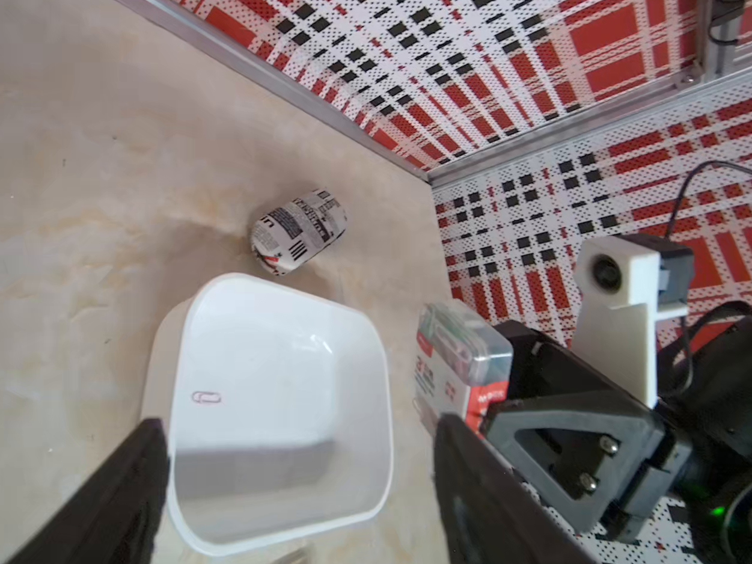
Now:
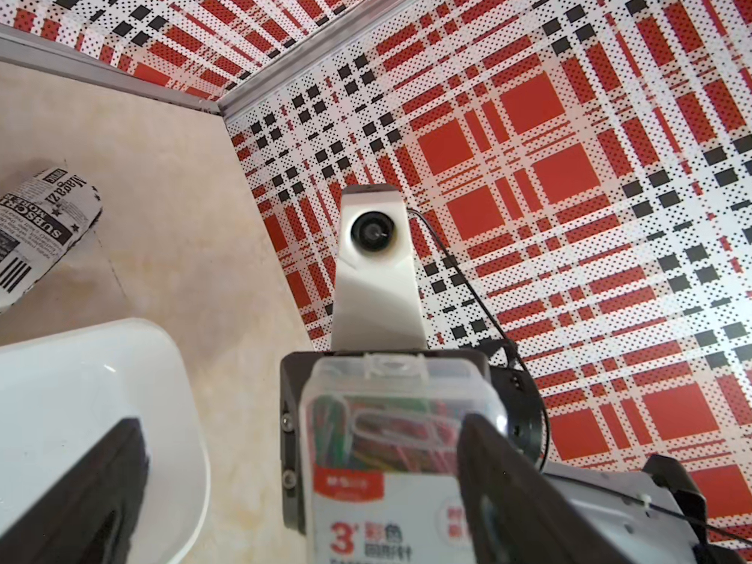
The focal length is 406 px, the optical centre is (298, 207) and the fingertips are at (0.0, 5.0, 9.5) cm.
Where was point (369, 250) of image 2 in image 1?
[604, 287]
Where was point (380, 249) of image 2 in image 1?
[613, 287]
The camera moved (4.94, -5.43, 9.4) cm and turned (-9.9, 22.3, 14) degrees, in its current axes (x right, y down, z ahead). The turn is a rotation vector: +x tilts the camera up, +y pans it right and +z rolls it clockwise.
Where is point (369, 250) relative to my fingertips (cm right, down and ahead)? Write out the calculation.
Same point in image 1: (604, 287)
Lens distortion: small
With the camera's turn undone = (604, 287) rotated by (9.9, -22.3, -14) degrees = (405, 163)
Disparity in y = 163 - 250 = -87 px
Pixels from centre = 163 - 207 = -44 px
Depth = (focal length × move down - pixels from centre × move ahead) / disparity = (406 × (-5.43) - (-44) × 9.4) / (-87) = (-2204.58 - (-413.6)) / (-87) = -1790.98 / (-87) = 20.6 cm
Right of the camera = (x - centre x) × depth / focal length = (369 - 298) × 20.6 / 406 = 3.6 cm
Down from the camera = (y - centre y) × depth / focal length = (250 - 207) × 20.6 / 406 = 2.2 cm
Offset = (right, down, depth) - fingertips = (3.6, 2.2, 20.6) - (0.0, 5.0, 9.5) = (3.6, -2.8, 11.1) cm
Between the fingers? no
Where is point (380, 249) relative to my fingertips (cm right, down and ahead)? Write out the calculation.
Same point in image 1: (613, 287)
Lens distortion: small
With the camera's turn undone = (613, 287) rotated by (9.9, -22.3, -14) degrees = (411, 161)
Disparity in y = 161 - 249 = -88 px
Pixels from centre = 161 - 207 = -46 px
Depth = (focal length × move down - pixels from centre × move ahead) / disparity = (406 × (-5.43) - (-46) × 9.4) / (-88) = (-2204.58 - (-432.4)) / (-88) = -1772.18 / (-88) = 20.1 cm
Right of the camera ≈ 4.0 cm
Down from the camera ≈ 1.9 cm
Offset = (right, down, depth) - fingertips = (4.0, 1.9, 20.1) - (0.0, 5.0, 9.5) = (4.0, -3.1, 10.6) cm
Between the fingers? no
